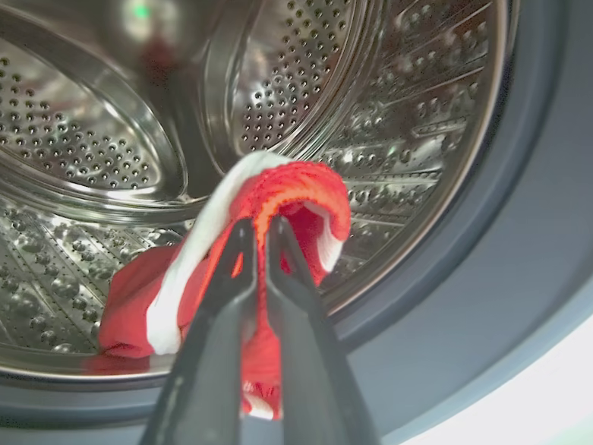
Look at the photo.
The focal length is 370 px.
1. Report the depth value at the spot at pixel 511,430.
It's 25.8 centimetres away.
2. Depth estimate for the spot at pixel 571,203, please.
Its depth is about 16.9 centimetres.
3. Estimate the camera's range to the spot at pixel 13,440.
I'd say 16.7 centimetres.
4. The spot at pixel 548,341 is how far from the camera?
It's about 18.2 centimetres away.
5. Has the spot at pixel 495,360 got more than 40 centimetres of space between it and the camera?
Nope
